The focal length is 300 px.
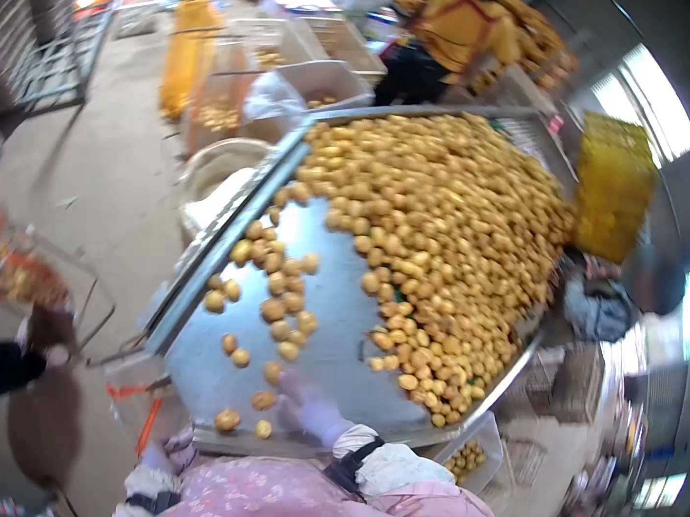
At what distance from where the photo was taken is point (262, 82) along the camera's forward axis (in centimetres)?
97.8

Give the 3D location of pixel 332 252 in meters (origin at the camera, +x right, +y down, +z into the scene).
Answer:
(-0.032, -0.015, 0.770)

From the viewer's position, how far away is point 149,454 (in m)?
0.381

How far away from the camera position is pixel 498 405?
184.0 centimetres

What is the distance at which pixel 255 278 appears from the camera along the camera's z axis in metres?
0.663

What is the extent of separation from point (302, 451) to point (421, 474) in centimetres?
28.4

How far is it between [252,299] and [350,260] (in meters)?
0.273

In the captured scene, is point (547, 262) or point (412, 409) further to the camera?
point (547, 262)

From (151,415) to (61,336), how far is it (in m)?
0.611

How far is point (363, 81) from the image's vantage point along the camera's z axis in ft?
4.317

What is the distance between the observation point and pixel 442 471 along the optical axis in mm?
357

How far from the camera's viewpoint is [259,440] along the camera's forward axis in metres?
0.528

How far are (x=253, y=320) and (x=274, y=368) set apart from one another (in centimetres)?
11.6

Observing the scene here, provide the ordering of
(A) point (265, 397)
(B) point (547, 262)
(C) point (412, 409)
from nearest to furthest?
1. (A) point (265, 397)
2. (C) point (412, 409)
3. (B) point (547, 262)

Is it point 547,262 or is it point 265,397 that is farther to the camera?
point 547,262

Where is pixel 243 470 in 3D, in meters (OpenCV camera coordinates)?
(-0.137, 0.314, 0.340)

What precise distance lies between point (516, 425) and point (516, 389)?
0.424 meters

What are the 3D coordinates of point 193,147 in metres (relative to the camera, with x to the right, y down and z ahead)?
(-0.658, -0.489, 1.136)

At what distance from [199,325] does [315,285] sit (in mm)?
285

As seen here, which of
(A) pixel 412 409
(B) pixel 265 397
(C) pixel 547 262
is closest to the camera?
(B) pixel 265 397

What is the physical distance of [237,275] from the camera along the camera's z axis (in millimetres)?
646

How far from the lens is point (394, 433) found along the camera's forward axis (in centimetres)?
71.7
